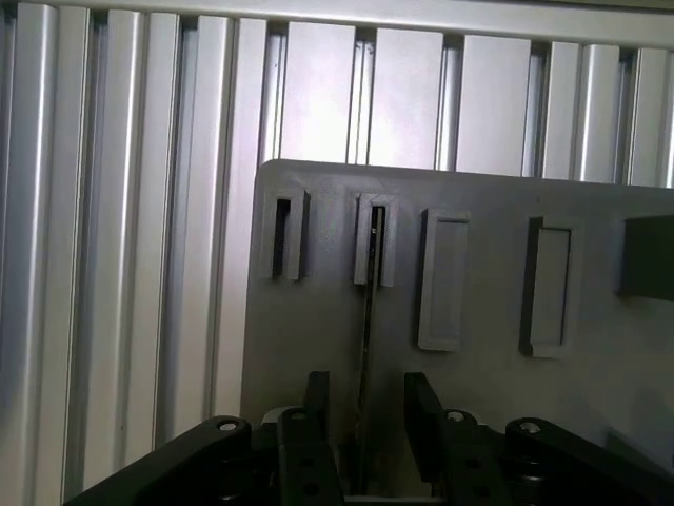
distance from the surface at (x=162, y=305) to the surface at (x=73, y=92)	0.10 m
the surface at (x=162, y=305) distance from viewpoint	0.19 m
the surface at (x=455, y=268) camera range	0.17 m
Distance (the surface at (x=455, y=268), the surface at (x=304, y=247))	0.06 m
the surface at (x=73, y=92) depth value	0.18 m
